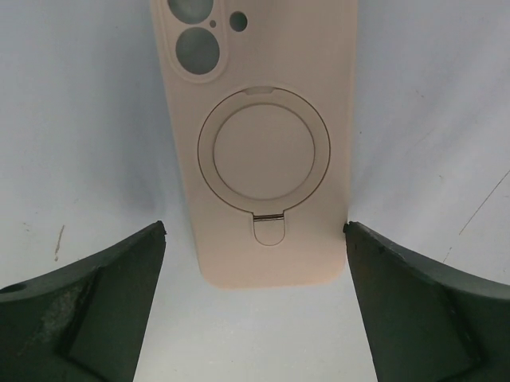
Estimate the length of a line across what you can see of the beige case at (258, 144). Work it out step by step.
Physical size ≈ 7.6 cm
Edge pixels: (175, 144), (349, 144)
Apparent size = 349 - 175 = 174 px
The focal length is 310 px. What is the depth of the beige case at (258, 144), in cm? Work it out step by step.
Distance = focal length · physical size / apparent size = 310 · 7.6 / 174 = 13.5 cm
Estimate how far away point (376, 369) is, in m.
0.113
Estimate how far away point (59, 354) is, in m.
0.071
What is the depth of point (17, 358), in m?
0.062
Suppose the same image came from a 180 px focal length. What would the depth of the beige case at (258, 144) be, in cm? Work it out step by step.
Distance = focal length · physical size / apparent size = 180 · 7.6 / 174 = 7.9 cm
